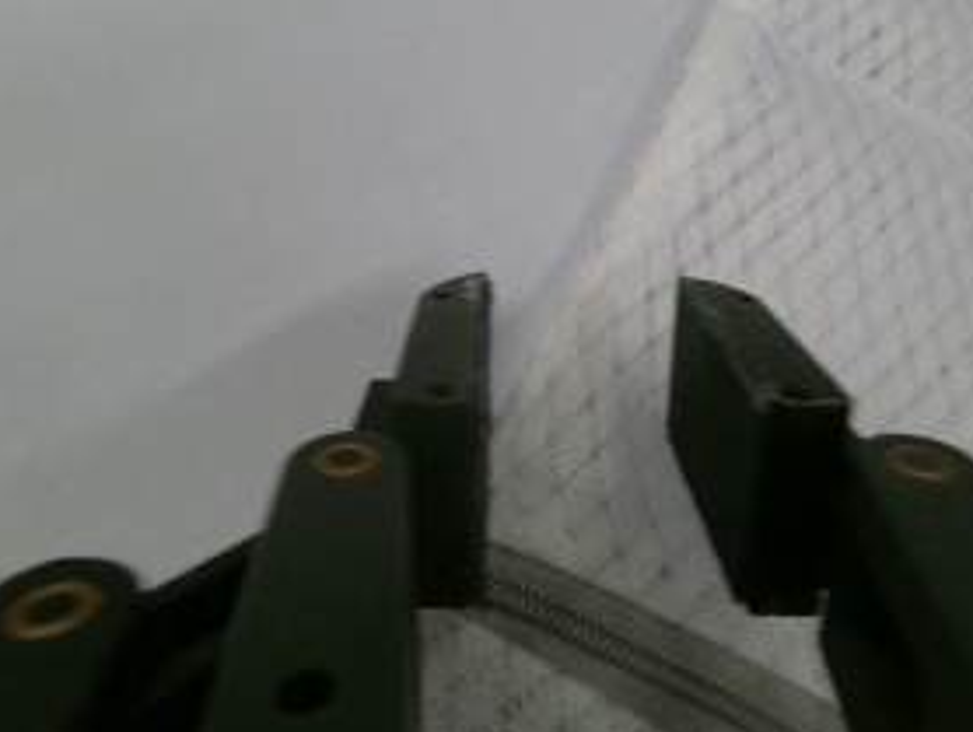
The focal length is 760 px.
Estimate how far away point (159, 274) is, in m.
0.113
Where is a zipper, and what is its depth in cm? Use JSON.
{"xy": [712, 698], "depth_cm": 9.0}
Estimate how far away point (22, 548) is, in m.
0.098
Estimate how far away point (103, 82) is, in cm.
12.3
